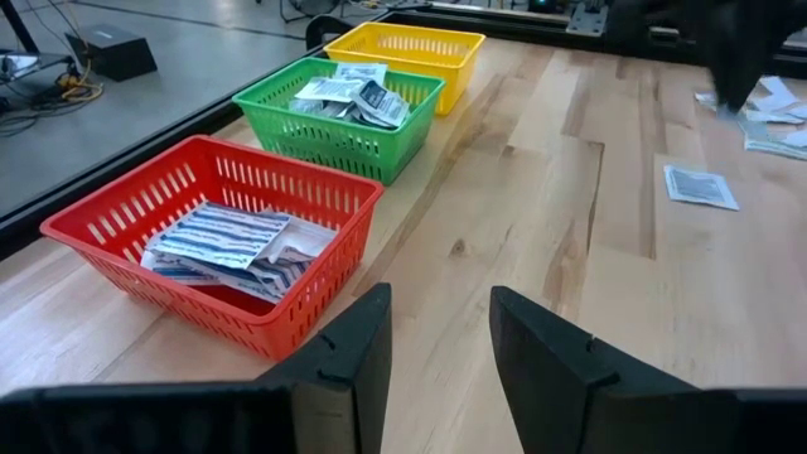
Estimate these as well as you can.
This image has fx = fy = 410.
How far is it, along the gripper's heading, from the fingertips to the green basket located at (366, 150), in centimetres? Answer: 22.0 cm along the approach axis.
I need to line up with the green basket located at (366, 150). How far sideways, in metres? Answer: From here, 0.042 m left.
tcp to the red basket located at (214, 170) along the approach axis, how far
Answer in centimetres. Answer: Approx. 19.3 cm.
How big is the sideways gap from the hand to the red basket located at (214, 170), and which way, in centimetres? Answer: 14.9 cm left to line up with the red basket located at (214, 170).
